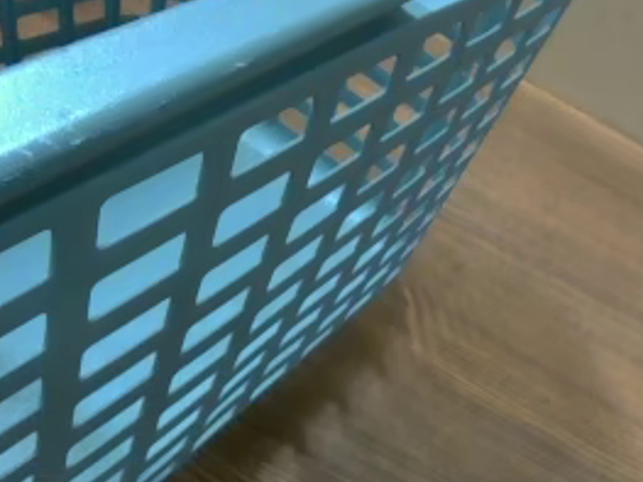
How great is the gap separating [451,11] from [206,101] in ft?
0.230

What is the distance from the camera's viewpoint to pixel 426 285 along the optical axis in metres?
0.505

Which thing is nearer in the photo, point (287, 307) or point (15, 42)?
point (287, 307)

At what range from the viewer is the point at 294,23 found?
127 mm

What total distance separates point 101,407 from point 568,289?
0.406m

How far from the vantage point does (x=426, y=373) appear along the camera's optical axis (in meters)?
0.453

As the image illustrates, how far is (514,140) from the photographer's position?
65.4 cm

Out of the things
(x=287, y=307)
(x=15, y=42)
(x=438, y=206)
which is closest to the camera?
(x=287, y=307)

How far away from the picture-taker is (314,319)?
13.23 inches

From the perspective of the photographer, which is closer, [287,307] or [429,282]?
[287,307]

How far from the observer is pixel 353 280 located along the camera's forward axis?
344mm

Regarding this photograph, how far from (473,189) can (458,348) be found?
0.161 meters

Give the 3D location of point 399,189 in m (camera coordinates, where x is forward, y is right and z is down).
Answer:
(0.289, 0.029, -0.018)

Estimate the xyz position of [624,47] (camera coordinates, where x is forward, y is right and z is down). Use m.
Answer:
(0.670, 0.261, -0.167)

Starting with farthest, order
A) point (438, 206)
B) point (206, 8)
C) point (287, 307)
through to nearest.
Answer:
point (438, 206)
point (287, 307)
point (206, 8)

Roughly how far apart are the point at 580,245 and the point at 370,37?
18.32 inches

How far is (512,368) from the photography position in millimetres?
471

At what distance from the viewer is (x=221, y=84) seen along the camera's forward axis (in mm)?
117

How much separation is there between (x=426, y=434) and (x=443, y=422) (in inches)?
0.56

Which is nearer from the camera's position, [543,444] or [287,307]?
[287,307]

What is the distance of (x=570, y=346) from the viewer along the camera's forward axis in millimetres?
498

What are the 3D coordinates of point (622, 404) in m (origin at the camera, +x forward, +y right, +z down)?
(0.471, 0.189, 0.102)

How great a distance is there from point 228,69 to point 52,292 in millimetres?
50
